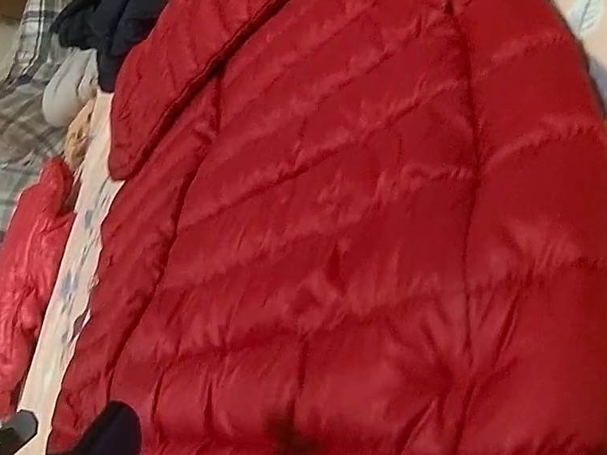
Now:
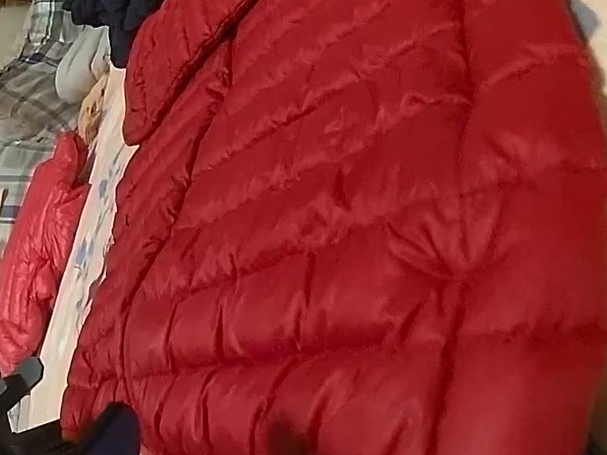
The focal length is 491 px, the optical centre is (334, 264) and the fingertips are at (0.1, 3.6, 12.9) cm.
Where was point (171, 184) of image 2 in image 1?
[156, 235]
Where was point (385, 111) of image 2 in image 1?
[384, 181]
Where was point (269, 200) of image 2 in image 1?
[260, 269]
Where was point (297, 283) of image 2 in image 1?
[290, 369]
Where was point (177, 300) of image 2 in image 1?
[163, 368]
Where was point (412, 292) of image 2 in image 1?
[411, 399]
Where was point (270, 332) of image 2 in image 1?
[262, 419]
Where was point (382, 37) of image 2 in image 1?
[382, 93]
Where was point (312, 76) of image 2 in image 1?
[305, 130]
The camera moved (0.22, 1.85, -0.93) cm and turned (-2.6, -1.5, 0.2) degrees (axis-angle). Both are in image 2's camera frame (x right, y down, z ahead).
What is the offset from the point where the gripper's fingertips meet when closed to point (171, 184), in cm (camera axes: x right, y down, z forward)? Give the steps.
Same point in image 1: (156, 235)
Lens distortion: too large to triangulate
Depth ≈ 27.2 cm
Right of the camera ≈ -9.5 cm
Down from the camera ≈ -4.7 cm
From the fingertips = (right, down, depth) - fingertips = (-9.5, -4.7, 27.2) - (0.1, 3.6, 12.9) = (-9.6, -8.3, 14.3) cm
Is that point where the fingertips would close? no
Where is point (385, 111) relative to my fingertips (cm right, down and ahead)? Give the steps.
Same point in image 1: (384, 181)
Lens distortion: too large to triangulate
Depth ≈ 15.2 cm
Right of the camera ≈ 1.6 cm
Down from the camera ≈ -4.9 cm
From the fingertips = (right, down, depth) - fingertips = (1.6, -4.9, 15.2) - (0.1, 3.6, 12.9) = (1.5, -8.5, 2.3) cm
Is that point where the fingertips would close? no
